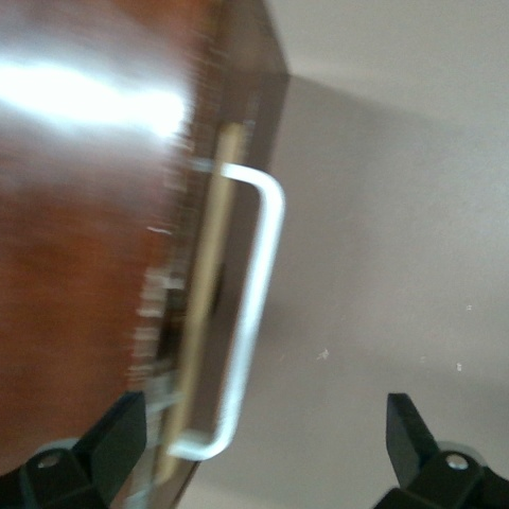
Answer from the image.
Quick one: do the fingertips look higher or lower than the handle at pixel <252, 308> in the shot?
lower

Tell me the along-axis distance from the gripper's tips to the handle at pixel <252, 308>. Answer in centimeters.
5.7

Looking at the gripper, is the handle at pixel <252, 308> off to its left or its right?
left

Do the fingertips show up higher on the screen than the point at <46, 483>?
yes

